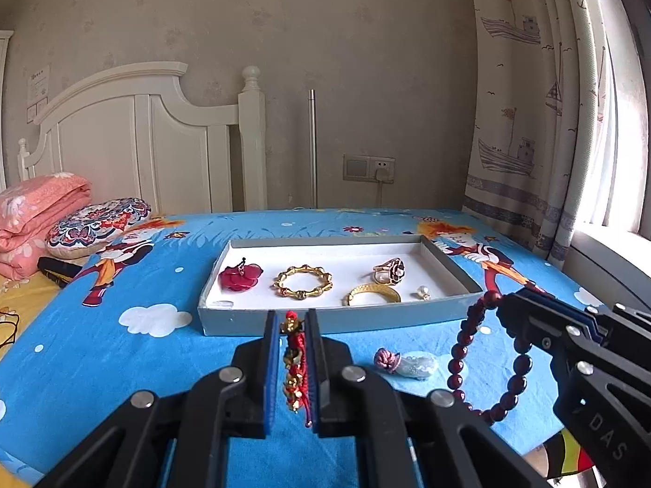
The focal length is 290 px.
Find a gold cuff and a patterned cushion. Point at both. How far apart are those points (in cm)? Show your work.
Gold cuff: pixel (289, 271), depth ≈ 36.7 cm
Patterned cushion: pixel (82, 233), depth ≈ 64.0 cm
Difference across the image ≈ 58.0 cm
Depth difference = 64.0 − 36.7 = 27.3 cm
Straight-line distance = √(difference across the image² + depth difference²) = √(58.0² + 27.3²) = 64.1 cm
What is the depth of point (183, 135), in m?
0.934
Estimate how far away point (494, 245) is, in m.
0.459
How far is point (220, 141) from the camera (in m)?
0.924
